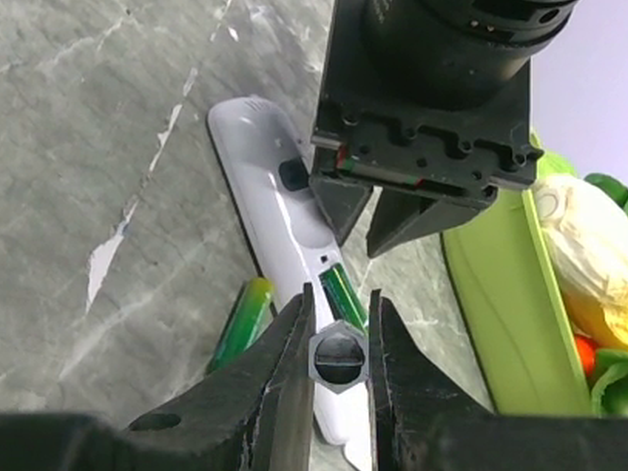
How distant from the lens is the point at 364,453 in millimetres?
269

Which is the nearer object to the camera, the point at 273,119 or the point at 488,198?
the point at 488,198

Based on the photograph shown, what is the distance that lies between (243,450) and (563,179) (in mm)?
425

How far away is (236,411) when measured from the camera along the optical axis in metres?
0.081

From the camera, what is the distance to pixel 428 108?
0.664ft

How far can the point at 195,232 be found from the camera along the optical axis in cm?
20.9

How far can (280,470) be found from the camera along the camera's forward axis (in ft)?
0.269

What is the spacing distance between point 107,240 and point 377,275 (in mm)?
195

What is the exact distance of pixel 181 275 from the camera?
0.197m

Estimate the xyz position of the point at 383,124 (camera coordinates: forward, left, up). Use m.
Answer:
(0.203, -0.023, 0.037)

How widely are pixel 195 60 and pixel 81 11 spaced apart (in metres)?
0.054

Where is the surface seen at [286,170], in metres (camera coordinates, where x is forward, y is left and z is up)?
(0.248, 0.011, 0.026)

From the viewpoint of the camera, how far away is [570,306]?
0.487 m

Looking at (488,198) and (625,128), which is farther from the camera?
(625,128)

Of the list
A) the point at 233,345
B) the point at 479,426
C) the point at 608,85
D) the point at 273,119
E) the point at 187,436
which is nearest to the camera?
the point at 479,426

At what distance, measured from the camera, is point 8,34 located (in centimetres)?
16.3

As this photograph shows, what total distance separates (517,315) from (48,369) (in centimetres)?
37.1

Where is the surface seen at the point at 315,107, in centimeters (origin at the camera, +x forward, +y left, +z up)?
(32.7, -0.1, 6.9)

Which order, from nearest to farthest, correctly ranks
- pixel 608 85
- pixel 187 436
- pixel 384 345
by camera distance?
pixel 187 436
pixel 384 345
pixel 608 85

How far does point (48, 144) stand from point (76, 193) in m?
0.014

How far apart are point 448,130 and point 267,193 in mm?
75

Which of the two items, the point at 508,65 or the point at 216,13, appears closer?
the point at 508,65

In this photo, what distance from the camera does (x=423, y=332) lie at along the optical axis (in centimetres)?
38.8
